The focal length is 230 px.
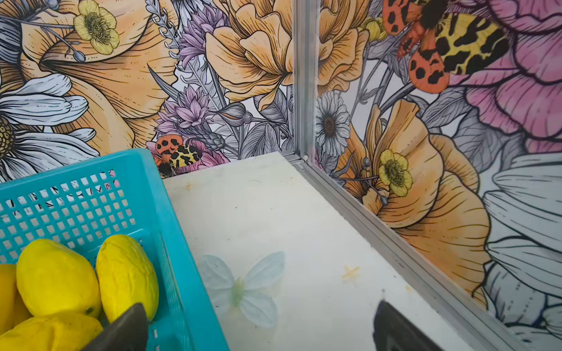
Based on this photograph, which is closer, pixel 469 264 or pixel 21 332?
pixel 21 332

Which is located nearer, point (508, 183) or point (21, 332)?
point (21, 332)

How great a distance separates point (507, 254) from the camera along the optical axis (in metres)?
0.240

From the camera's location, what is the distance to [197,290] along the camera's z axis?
0.129m

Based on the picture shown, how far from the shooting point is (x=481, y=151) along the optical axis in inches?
9.48

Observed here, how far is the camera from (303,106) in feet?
1.635

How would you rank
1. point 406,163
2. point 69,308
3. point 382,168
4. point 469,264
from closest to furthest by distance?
point 69,308 < point 469,264 < point 406,163 < point 382,168

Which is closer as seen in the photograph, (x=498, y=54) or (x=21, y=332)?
(x=21, y=332)

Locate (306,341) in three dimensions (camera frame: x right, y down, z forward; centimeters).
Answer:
(2.2, 13.6, 20.1)

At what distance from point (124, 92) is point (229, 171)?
224mm

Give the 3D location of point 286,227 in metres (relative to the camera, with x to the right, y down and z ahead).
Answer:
(0.006, 0.067, 0.318)

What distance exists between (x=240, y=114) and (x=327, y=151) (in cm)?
19.5

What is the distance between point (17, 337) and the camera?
0.151m

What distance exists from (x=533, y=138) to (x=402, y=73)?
0.461 feet

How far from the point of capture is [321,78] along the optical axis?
1.477 feet

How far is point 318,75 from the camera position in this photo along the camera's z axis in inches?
17.99

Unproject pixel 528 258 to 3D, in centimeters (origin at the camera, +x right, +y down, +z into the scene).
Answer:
(22.1, 7.0, 22.6)

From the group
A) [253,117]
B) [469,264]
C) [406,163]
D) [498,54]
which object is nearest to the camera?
[498,54]

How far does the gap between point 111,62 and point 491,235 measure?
1.803ft

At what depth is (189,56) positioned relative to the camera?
0.399m

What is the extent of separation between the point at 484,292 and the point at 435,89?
20.9 centimetres

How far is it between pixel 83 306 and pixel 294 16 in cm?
50.0

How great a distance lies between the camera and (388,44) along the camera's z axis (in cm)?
31.0
